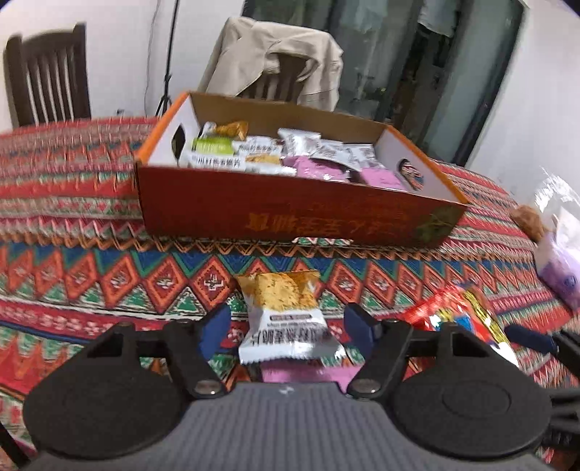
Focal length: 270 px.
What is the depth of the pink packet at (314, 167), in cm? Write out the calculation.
True size ≈ 6.3 cm
Edges: (293, 165), (345, 172)
Size in the image = √((345 - 293)² + (172 - 165)²) = 52 px
Depth = focal length × true size / size in the image = 270 × 6.3 / 52 = 32.7 cm
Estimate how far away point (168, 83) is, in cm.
127.4
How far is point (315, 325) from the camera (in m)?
0.152
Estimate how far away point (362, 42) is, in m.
1.615
